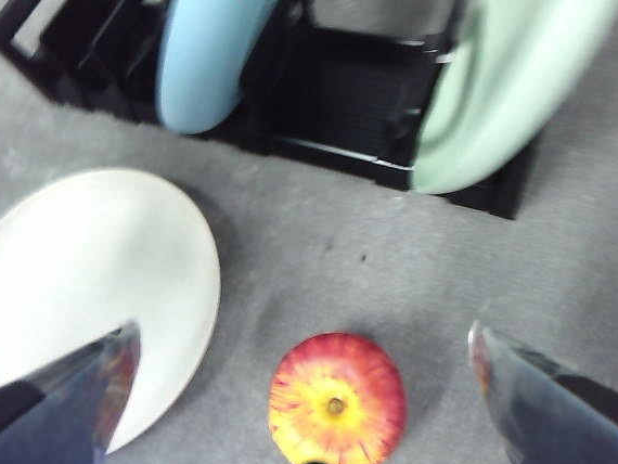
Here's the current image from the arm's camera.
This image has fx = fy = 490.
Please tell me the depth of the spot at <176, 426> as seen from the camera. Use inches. 11.7
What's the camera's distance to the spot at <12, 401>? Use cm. 8.6
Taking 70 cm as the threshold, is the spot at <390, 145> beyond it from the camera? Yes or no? no
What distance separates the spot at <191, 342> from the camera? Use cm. 30.3
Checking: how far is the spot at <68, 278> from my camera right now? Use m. 0.352
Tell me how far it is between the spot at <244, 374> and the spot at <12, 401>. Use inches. 8.9
